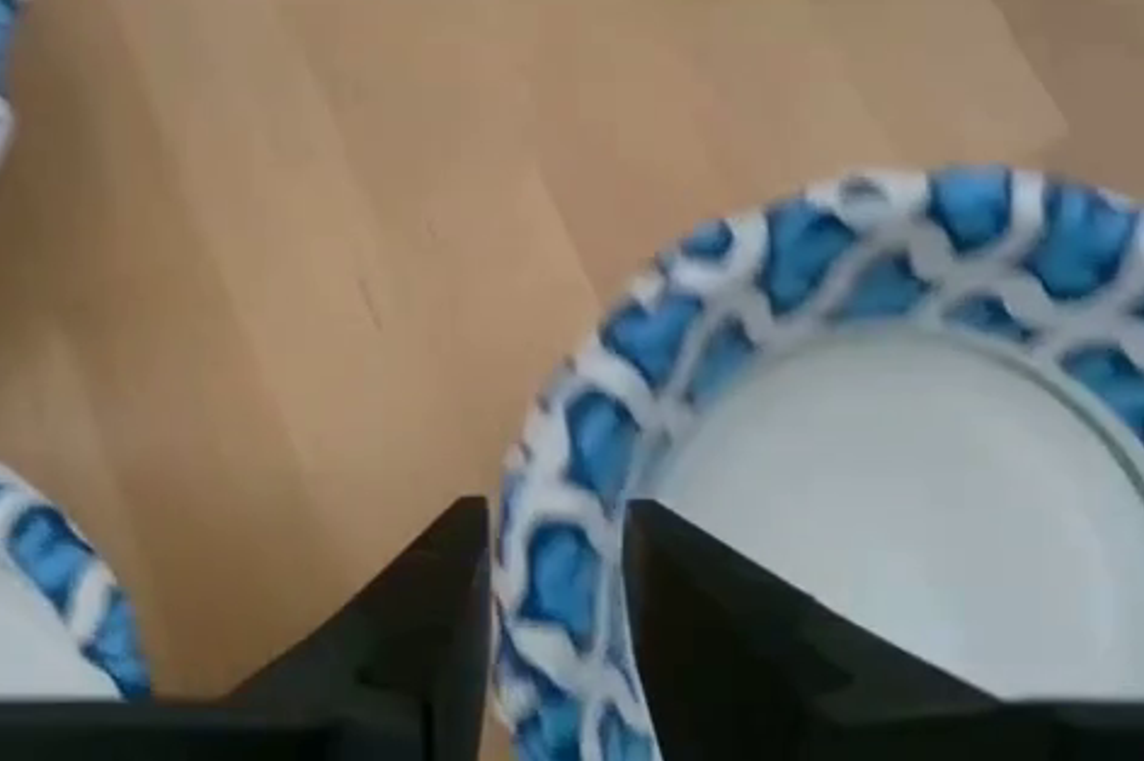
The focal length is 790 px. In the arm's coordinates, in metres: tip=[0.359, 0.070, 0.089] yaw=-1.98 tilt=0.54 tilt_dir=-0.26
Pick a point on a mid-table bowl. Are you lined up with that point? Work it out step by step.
Mid-table bowl: pixel (912, 488)
Spot straight below the gripper: (572, 539)
Error right in the picture ≈ 0.086 m
Error up in the picture ≈ 0.012 m
Picture right, in the arm's axes = (cos(yaw), sin(yaw)) = (cos(-1.98), sin(-1.98)) = (-0.398, -0.917)
Picture up, in the arm's axes = (-sin(yaw), cos(yaw)) = (0.917, -0.398)
Move = error right * picture right + error up * picture up = 0.086 * (-0.398, -0.917) + 0.012 * (0.917, -0.398) = (-0.023, -0.084) m
Goal = tip + move = (0.359, 0.070) + (-0.023, -0.084) = (0.336, -0.014) m
Length of the move = sqrt((-0.023)^2 + (-0.084)^2) = 0.087 m
Lined up (within 0.02 m)? 0.087 >= 0.02, so no
